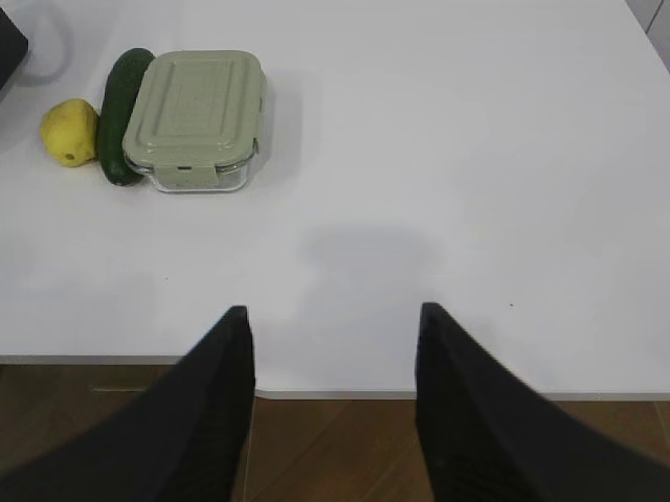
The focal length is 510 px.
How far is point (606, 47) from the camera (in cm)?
54.0
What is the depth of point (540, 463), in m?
0.06
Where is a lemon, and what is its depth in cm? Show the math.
Location: (70, 133)
Edge pixels: (68, 100), (68, 166)
Size in pixels = 166 - 100 = 66 px
Actual size ≈ 5.7 cm
Distance = focal length × actual size / size in pixels = 510 × 5.7 / 66 = 44.0 cm
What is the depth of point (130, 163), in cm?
39.9
